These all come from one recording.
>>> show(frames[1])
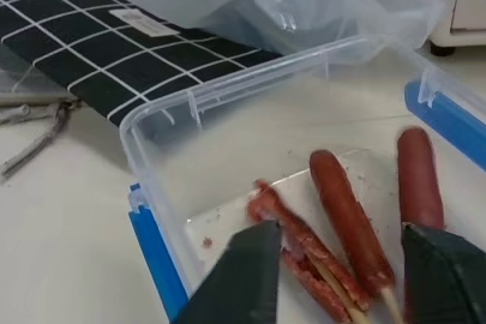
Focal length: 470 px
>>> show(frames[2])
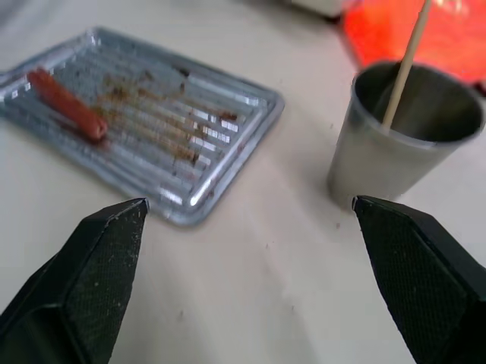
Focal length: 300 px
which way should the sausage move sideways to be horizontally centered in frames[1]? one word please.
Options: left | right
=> left
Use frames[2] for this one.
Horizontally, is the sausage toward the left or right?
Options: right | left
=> left
